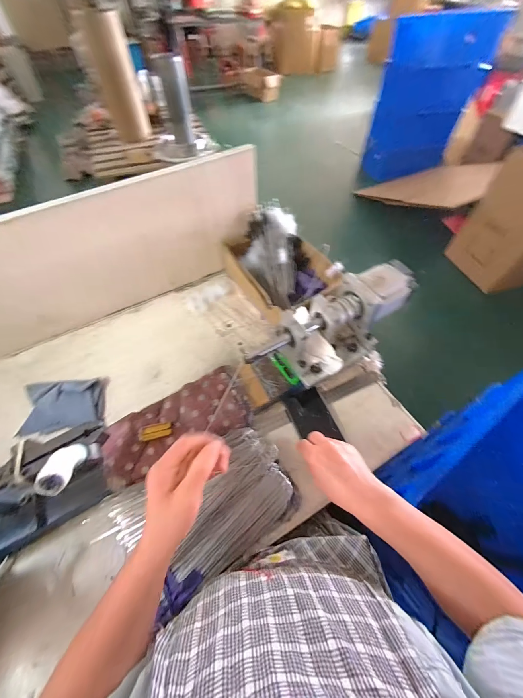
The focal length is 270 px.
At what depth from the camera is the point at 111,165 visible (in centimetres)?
226.1

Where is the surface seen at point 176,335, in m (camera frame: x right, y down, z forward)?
(-0.207, -0.033, 0.667)

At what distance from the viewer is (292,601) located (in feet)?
0.826

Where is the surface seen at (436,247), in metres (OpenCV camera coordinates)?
(1.380, -0.800, 2.149)

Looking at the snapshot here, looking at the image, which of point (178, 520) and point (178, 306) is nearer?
point (178, 520)

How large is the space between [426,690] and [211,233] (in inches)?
29.96

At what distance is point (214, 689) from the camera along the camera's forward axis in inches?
7.42

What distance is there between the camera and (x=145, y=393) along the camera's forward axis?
23.18 inches

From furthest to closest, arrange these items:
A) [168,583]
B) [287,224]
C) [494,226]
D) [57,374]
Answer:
1. [494,226]
2. [287,224]
3. [57,374]
4. [168,583]

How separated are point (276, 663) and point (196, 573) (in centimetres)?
24.4

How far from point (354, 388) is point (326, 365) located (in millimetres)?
110

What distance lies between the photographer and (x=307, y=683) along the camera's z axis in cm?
18.6

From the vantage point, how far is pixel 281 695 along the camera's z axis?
0.580 feet

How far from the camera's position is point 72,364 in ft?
2.010

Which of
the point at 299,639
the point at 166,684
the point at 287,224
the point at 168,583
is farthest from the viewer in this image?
the point at 287,224

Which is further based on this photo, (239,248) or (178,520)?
(239,248)

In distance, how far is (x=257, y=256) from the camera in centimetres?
71.0

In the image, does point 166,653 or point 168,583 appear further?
point 168,583

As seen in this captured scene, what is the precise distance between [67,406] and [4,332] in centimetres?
37.1

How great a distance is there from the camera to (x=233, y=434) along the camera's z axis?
504 mm

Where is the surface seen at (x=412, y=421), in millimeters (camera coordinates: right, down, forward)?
(294, 141, 531)

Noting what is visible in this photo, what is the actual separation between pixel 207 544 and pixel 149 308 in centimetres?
55.1

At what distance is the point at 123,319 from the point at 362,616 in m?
0.706
